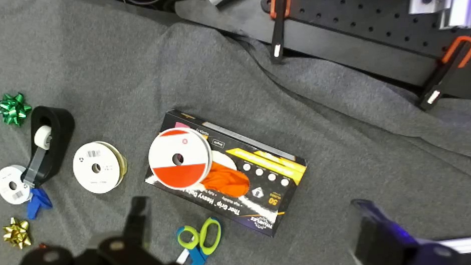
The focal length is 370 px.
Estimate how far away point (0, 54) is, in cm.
77.0
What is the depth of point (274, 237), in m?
0.67
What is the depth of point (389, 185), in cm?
60.0
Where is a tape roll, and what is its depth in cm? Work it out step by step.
Pixel: (14, 191)
Edge pixels: (7, 166), (17, 204)
Apparent span = sqrt((17 - 7)**2 + (204 - 166)**2) = 39 px
True span ~ 8.6 cm
Distance = focal length * true span / apparent span = 370 * 8.6 / 39 = 81.6 cm
